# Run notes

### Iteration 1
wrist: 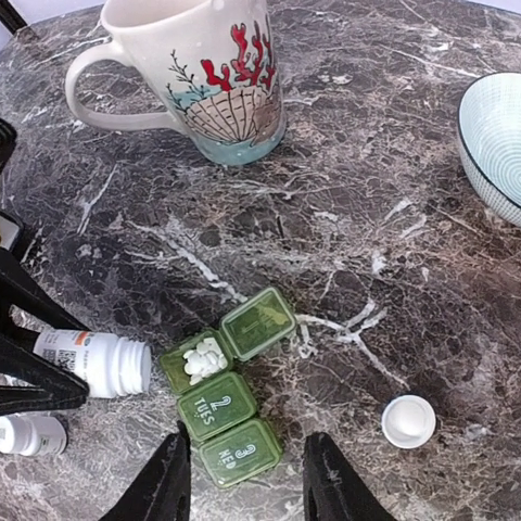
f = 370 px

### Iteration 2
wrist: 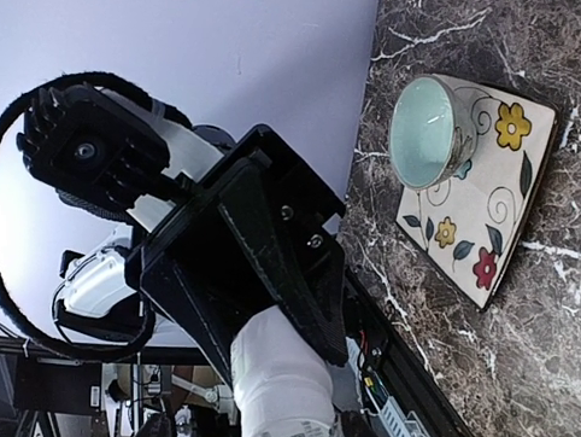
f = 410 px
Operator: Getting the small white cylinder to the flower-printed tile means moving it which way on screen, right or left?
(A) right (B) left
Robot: A
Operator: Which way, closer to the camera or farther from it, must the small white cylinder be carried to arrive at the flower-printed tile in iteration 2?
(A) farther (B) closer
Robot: A
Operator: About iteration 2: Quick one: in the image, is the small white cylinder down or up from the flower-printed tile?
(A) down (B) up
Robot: A
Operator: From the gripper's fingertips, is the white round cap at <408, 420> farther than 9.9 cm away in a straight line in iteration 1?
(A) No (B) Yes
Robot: B
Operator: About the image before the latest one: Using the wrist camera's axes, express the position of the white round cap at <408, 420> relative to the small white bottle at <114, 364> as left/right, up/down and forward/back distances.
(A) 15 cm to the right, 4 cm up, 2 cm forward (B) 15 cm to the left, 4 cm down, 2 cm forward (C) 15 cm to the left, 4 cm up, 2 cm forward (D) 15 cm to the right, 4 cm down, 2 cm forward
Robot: D
